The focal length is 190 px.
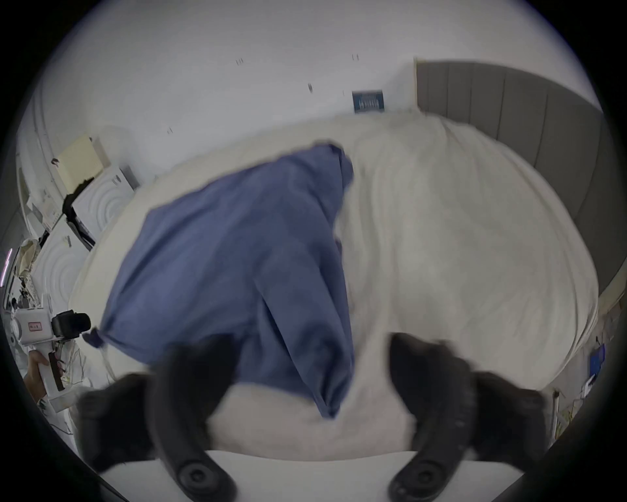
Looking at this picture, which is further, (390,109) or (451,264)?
(390,109)

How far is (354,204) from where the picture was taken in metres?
0.273

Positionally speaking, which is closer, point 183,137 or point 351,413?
point 351,413

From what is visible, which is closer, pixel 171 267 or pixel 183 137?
pixel 171 267

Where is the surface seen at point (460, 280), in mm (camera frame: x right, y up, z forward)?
(166, -33, 165)

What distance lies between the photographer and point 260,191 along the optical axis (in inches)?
11.84

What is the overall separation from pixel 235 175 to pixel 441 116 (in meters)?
0.825

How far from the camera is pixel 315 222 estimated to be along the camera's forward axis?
9.07 inches

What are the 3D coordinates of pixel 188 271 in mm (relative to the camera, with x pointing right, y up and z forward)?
(-189, -29, 237)

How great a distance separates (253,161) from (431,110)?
0.817 m

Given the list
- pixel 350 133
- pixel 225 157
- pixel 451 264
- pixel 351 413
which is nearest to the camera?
pixel 351 413

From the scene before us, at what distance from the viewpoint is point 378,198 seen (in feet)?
0.883

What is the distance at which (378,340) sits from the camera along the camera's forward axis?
0.512 feet

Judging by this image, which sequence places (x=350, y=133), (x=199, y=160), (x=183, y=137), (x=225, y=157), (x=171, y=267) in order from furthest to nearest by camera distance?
(x=183, y=137) → (x=199, y=160) → (x=225, y=157) → (x=350, y=133) → (x=171, y=267)

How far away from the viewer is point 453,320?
0.471 ft

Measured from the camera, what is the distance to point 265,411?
133 millimetres

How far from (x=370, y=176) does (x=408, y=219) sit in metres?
0.122

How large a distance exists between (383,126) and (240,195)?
498 mm

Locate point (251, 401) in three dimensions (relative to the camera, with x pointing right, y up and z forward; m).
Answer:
(-0.063, -0.152, 0.141)

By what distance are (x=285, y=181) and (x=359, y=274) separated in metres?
0.198

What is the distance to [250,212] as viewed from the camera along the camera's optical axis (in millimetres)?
272

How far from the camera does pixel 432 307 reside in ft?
0.522

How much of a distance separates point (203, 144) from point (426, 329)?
1413 millimetres
